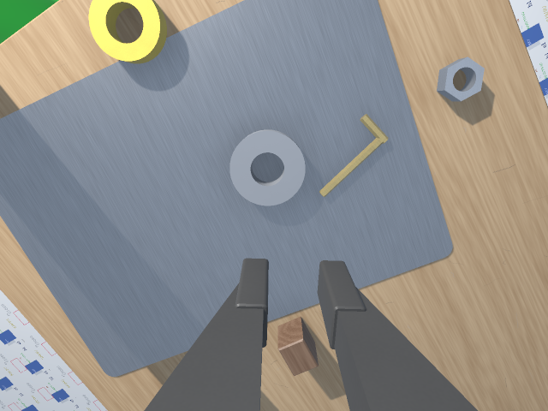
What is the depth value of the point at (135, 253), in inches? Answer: 14.7 inches
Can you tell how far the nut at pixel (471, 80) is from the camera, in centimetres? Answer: 31.5 centimetres
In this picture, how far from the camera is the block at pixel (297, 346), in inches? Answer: 14.0 inches
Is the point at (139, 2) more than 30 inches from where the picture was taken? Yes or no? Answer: No
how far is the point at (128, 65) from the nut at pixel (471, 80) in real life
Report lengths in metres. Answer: 0.314 metres
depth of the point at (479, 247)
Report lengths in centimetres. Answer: 36.8 centimetres
